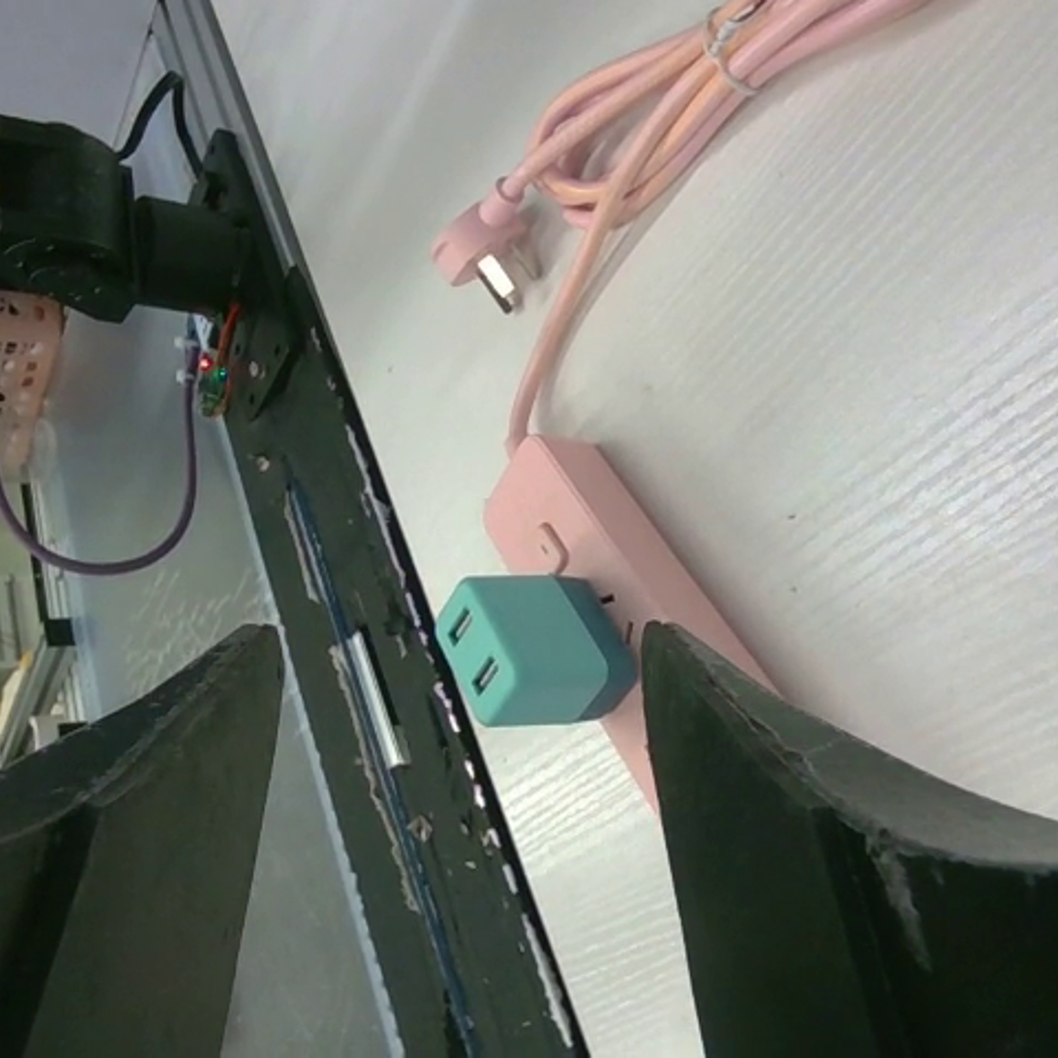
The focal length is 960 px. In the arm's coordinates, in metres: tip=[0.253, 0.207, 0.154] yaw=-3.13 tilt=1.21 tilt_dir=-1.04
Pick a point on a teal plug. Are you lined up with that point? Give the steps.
Teal plug: pixel (538, 660)
Going straight down, the gripper lands at: (925, 619)
Gap right in the picture ≈ -0.076 m
Gap up in the picture ≈ -0.012 m
Picture right, in the arm's axes = (cos(yaw), sin(yaw)) = (cos(-3.13), sin(-3.13)) = (-1.000, -0.012)
Picture up, in the arm's axes = (-sin(yaw), cos(yaw)) = (0.012, -1.000)
Move = gap right * picture right + gap up * picture up = -0.076 * (-1.000, -0.012) + (-0.012) * (0.012, -1.000) = (0.076, 0.013) m
Goal = tip + move = (0.253, 0.207) + (0.076, 0.013) = (0.329, 0.220) m
Distance to move = sqrt(0.076^2 + 0.013^2) = 0.077 m
Lined up (within 0.02 m)? 0.077 >= 0.02, so no
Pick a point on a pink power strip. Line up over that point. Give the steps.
Pink power strip: pixel (565, 519)
Going straight down, the gripper lands at: (925, 619)
Gap right in the picture ≈ -0.103 m
Gap up in the picture ≈ 0.030 m
Picture right, in the arm's axes = (cos(yaw), sin(yaw)) = (cos(-3.13), sin(-3.13)) = (-1.000, -0.012)
Picture up, in the arm's axes = (-sin(yaw), cos(yaw)) = (0.012, -1.000)
Move = gap right * picture right + gap up * picture up = -0.103 * (-1.000, -0.012) + 0.030 * (0.012, -1.000) = (0.103, -0.029) m
Goal = tip + move = (0.253, 0.207) + (0.103, -0.029) = (0.356, 0.178) m
Distance to move = sqrt(0.103^2 + (-0.029)^2) = 0.107 m
Already lined up (within 0.02 m)? 0.107 >= 0.02, so no
